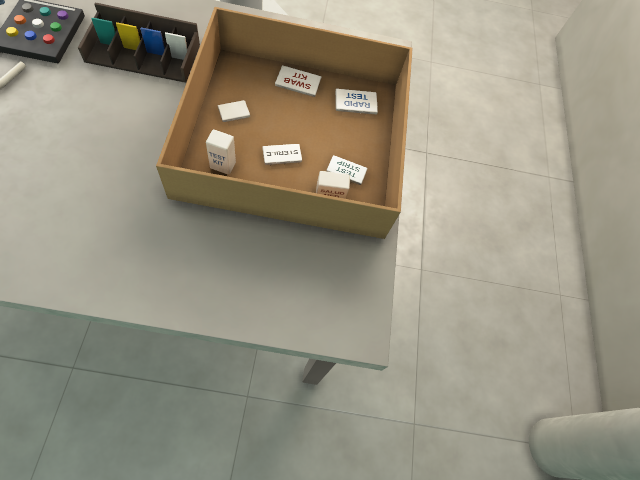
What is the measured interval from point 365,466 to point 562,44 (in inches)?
94.83

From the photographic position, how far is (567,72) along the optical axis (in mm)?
2388

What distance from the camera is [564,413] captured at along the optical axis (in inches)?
66.09

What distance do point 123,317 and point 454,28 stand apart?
7.883ft

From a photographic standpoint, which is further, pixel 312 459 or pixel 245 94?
pixel 312 459

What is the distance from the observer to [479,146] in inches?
85.74

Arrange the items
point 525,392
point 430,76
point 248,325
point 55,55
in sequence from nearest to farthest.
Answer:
point 248,325
point 55,55
point 525,392
point 430,76

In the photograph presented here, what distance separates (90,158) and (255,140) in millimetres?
378

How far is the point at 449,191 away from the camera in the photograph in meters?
2.04

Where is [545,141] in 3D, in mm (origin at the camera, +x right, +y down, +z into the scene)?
(1127, -492, 2245)

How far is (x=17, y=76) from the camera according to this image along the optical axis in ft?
3.60

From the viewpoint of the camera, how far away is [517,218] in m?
2.03

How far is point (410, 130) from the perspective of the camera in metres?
2.17

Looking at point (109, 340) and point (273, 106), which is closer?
point (273, 106)

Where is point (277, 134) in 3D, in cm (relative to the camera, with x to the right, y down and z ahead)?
(-10.5, -26.1, 111.0)

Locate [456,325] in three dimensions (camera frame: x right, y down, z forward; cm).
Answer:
(53.9, 33.8, 177.3)

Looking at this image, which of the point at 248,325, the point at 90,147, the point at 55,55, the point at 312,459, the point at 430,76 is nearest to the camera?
the point at 248,325

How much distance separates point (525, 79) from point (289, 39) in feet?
5.81

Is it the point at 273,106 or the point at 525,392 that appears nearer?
the point at 273,106

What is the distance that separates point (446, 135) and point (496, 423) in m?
1.30

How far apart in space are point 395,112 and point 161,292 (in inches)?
28.28

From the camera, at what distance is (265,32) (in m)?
1.14

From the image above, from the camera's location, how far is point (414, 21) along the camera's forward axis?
2.50 m
